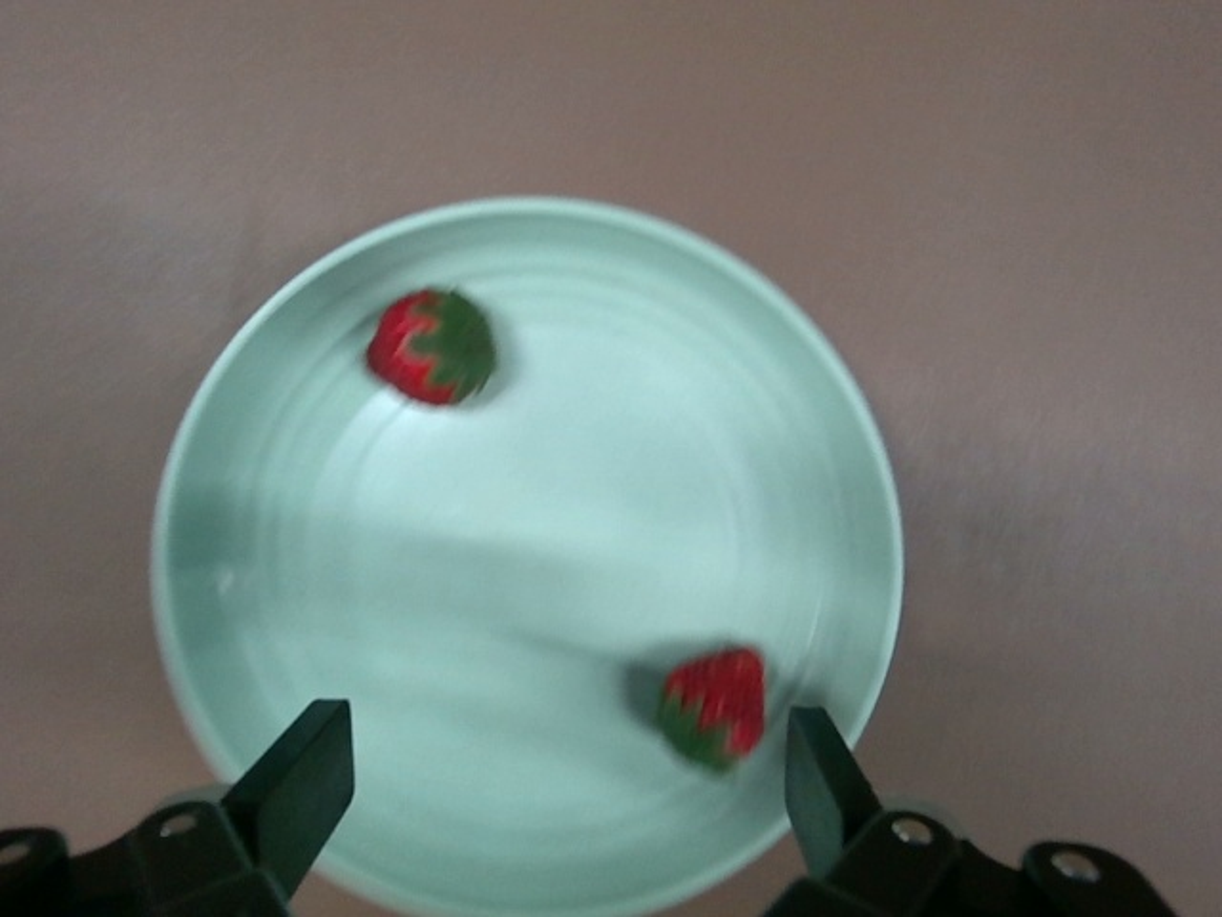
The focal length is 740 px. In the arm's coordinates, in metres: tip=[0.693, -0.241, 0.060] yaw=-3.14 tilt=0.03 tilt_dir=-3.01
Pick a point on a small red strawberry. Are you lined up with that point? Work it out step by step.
Small red strawberry: at (430, 348)
Going straight down, the gripper lands at: (576, 658)
Error right in the picture ~ -0.034 m
Error up in the picture ~ 0.090 m
Picture right, in the arm's axes = (cos(yaw), sin(yaw)) = (cos(-3.14), sin(-3.14)) = (-1.000, -0.002)
Picture up, in the arm's axes = (-sin(yaw), cos(yaw)) = (0.002, -1.000)
Move = error right * picture right + error up * picture up = -0.034 * (-1.000, -0.002) + 0.090 * (0.002, -1.000) = (0.034, -0.090) m
Target = tip + move = (0.693, -0.241) + (0.034, -0.090) = (0.727, -0.331) m
Length of the move = sqrt(0.034**2 + (-0.090)**2) = 0.096 m
Lined up (within 0.02 m)? 0.096 >= 0.02, so no
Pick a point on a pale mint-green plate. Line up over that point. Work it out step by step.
Pale mint-green plate: at (489, 572)
Going straight down, the gripper lands at: (576, 658)
Error right in the picture ~ -0.025 m
Error up in the picture ~ 0.026 m
Picture right, in the arm's axes = (cos(yaw), sin(yaw)) = (cos(-3.14), sin(-3.14)) = (-1.000, -0.002)
Picture up, in the arm's axes = (-sin(yaw), cos(yaw)) = (0.002, -1.000)
Move = error right * picture right + error up * picture up = -0.025 * (-1.000, -0.002) + 0.026 * (0.002, -1.000) = (0.025, -0.026) m
Target = tip + move = (0.693, -0.241) + (0.025, -0.026) = (0.718, -0.267) m
Length of the move = sqrt(0.025**2 + (-0.026)**2) = 0.036 m
Lined up to begin with (within 0.02 m)? 0.036 >= 0.02, so no
